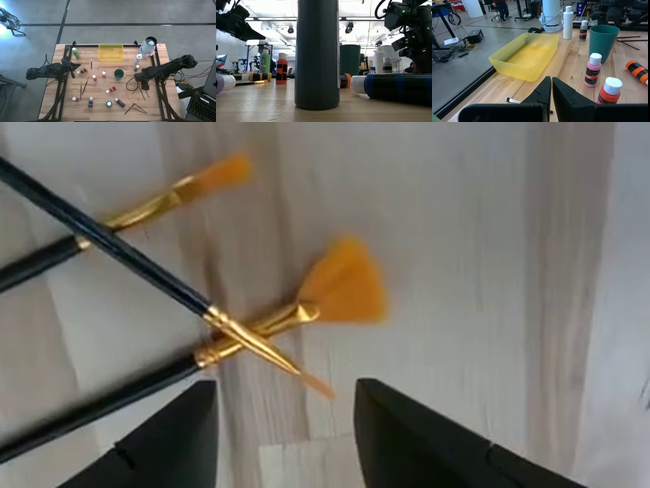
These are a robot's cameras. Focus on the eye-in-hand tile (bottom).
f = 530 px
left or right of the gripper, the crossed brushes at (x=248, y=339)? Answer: Left.
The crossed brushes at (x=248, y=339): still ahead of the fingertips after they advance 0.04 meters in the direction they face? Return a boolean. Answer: False
